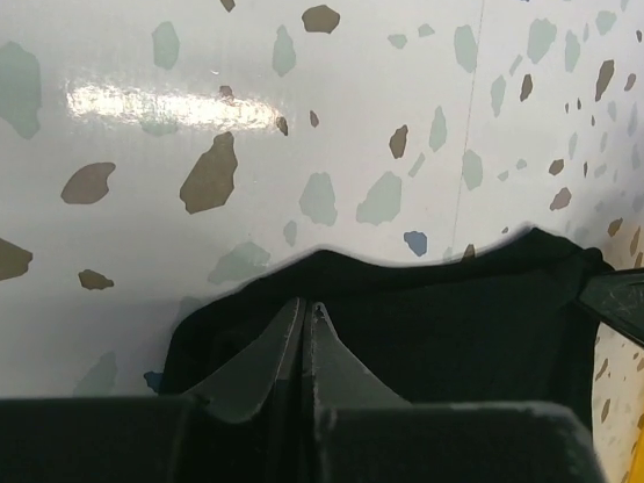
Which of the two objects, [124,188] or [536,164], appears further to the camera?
[536,164]

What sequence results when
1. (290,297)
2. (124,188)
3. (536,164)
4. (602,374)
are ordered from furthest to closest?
(602,374), (536,164), (290,297), (124,188)

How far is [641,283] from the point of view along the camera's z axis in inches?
8.75

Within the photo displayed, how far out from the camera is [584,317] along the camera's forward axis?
0.889 feet

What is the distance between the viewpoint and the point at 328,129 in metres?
0.150

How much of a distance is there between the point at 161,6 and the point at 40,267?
0.237ft

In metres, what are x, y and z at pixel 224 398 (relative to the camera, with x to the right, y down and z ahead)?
(-0.016, 0.025, 0.074)

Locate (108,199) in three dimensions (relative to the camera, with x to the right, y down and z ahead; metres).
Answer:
(-0.055, -0.011, 0.117)

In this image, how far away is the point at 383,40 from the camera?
0.506 feet

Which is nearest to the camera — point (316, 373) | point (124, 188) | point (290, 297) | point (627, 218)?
point (316, 373)

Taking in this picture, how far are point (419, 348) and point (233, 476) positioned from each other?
15.4 centimetres

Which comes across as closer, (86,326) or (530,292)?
(86,326)

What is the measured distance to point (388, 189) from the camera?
6.72 inches

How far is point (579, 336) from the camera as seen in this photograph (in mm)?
273

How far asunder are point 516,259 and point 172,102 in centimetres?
18.0

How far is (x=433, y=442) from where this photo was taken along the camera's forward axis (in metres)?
0.032

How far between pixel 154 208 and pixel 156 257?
0.045 feet

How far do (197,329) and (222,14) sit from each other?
0.090 m

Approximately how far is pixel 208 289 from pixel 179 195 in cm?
3.0

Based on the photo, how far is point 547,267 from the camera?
0.238m

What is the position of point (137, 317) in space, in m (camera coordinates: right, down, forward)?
(-0.052, 0.021, 0.128)

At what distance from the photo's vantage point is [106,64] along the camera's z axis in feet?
0.361

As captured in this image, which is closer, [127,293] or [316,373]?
[316,373]
